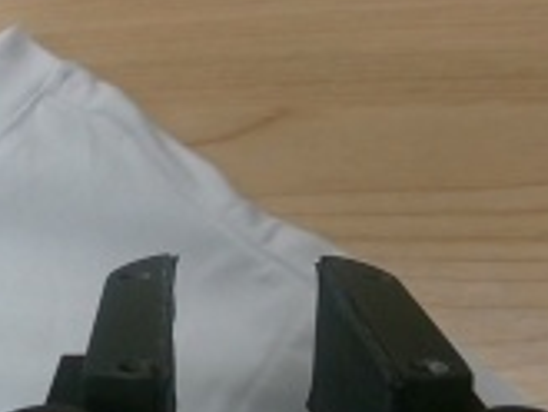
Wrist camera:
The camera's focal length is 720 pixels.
### Is the distance from the camera to pixel <496, 127> smaller than the distance from the camera to pixel <463, 343>? (yes/no)
No.

### Is the distance from the camera to pixel <390, 304> smaller than the distance from the camera to pixel <493, 44>? (yes/no)
Yes.

### Is the distance from the camera to pixel <234, 370> smaller than the distance from the camera to pixel <317, 227>? (yes/no)
Yes.

### Tell me how far into the scene pixel <479, 204> sits, measured from the camera. Measure in cm.
14.7

